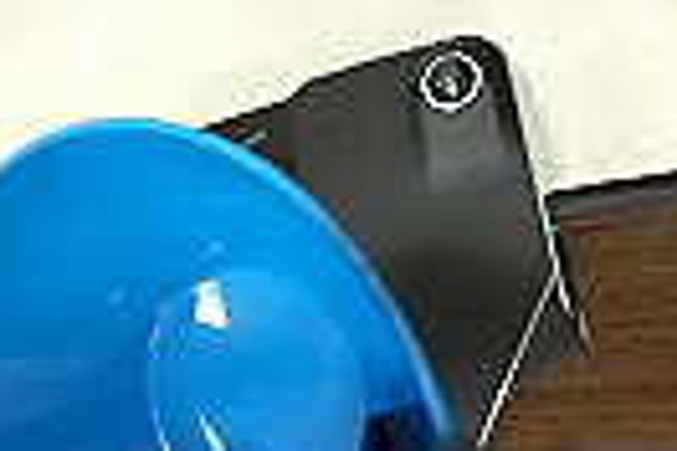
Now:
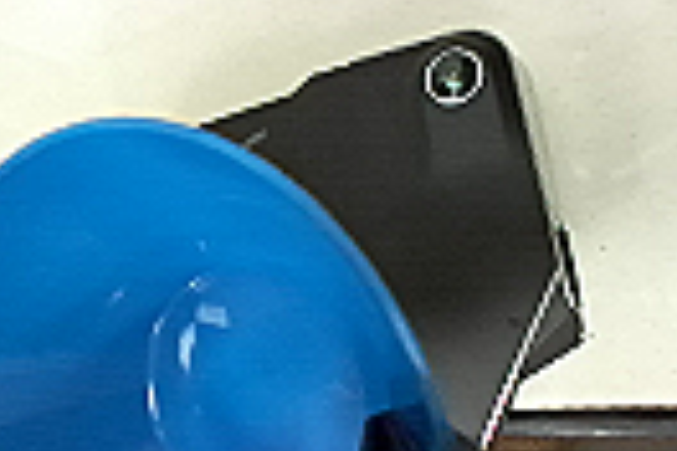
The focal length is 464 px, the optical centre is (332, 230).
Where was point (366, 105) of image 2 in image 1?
[362, 109]
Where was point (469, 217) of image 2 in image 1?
[465, 222]
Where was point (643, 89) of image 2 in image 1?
[636, 90]
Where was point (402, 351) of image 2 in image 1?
on the gripper
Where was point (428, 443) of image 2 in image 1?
on the gripper
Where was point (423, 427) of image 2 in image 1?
on the gripper
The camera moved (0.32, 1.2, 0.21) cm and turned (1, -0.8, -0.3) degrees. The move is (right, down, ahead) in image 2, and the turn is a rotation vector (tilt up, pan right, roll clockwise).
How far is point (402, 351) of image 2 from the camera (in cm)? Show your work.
Same point in image 1: it moves with the camera, so can't triangulate
Depth by eye: about 11.5 cm
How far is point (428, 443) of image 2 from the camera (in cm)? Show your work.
Same point in image 1: it moves with the camera, so can't triangulate
Depth by eye: about 9.3 cm
